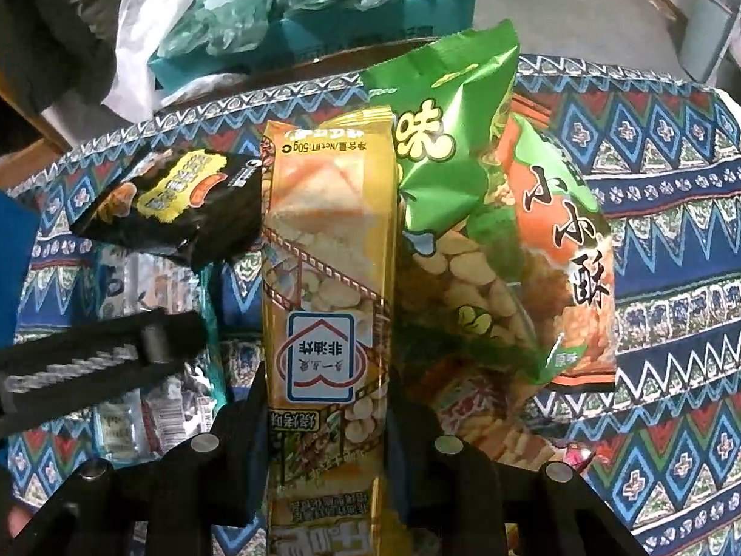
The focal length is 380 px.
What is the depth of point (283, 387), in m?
0.094
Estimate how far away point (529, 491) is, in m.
0.063
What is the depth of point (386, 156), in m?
0.104
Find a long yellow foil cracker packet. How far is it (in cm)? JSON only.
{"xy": [331, 190], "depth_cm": 10.3}
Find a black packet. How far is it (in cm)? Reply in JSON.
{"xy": [186, 206], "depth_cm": 18.5}
